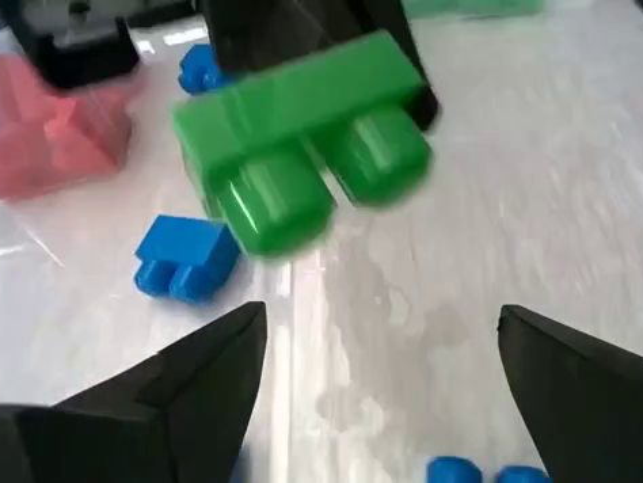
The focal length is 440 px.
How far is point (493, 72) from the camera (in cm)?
40.9
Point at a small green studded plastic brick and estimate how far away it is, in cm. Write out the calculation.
Location: (312, 113)
Endpoints: (200, 191), (403, 110)
Span in pixels = √((403 − 200)² + (191 − 110)²) = 219 px
Real span ≈ 5.6 cm
Distance = focal length × real span / span in pixels = 440 × 5.6 / 219 = 11.3 cm
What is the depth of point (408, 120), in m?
0.115
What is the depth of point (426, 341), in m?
0.270
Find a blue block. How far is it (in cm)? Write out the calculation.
Location: (187, 251)
Endpoints: (136, 251), (232, 267)
Span in pixels = √((232 − 136)² + (267 − 251)²) = 97 px
Real span ≈ 7.1 cm
Distance = focal length × real span / span in pixels = 440 × 7.1 / 97 = 32.2 cm
